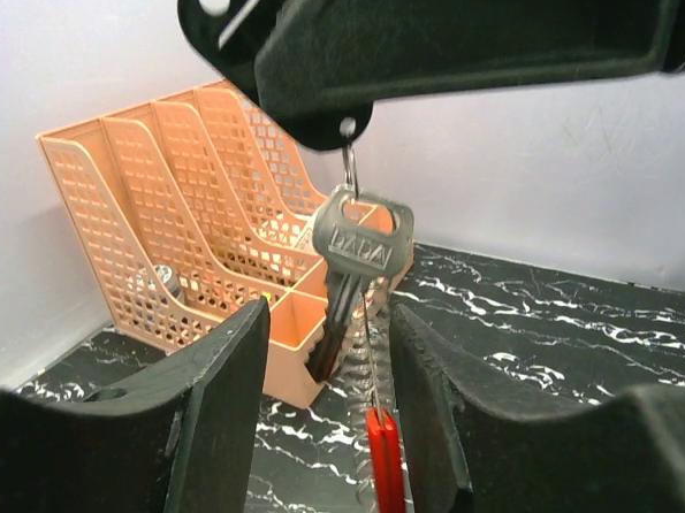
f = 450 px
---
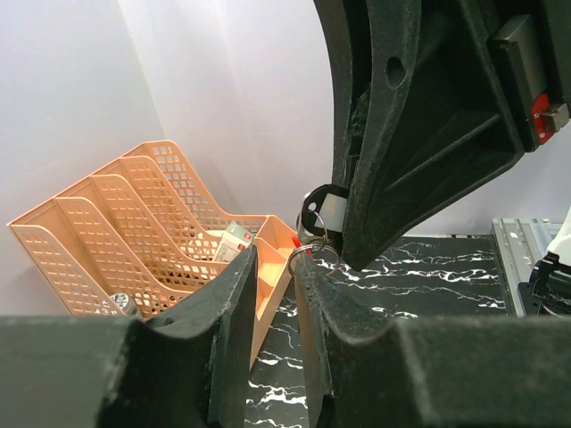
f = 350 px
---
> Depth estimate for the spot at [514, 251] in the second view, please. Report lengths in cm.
About 63.5 centimetres
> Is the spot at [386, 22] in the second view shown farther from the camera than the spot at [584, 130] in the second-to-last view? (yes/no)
No
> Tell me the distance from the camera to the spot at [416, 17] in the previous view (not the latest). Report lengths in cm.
About 8.9 centimetres
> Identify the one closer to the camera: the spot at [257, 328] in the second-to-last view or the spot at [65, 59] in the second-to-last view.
The spot at [257, 328] in the second-to-last view
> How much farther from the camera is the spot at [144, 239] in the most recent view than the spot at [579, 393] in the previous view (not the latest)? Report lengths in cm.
19.6 centimetres
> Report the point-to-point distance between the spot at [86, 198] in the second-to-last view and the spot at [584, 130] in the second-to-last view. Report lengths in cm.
About 63.7 centimetres
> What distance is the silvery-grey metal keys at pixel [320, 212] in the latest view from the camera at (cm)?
About 14.2 centimetres
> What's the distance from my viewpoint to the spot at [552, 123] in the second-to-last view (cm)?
About 63.3 centimetres
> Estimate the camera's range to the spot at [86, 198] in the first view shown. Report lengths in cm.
About 49.7 centimetres
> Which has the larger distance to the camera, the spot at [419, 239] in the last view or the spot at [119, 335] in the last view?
The spot at [419, 239] in the last view
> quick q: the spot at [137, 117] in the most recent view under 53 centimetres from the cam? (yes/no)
No
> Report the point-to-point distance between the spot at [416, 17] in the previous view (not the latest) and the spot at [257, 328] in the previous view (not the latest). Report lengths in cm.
About 8.7 centimetres
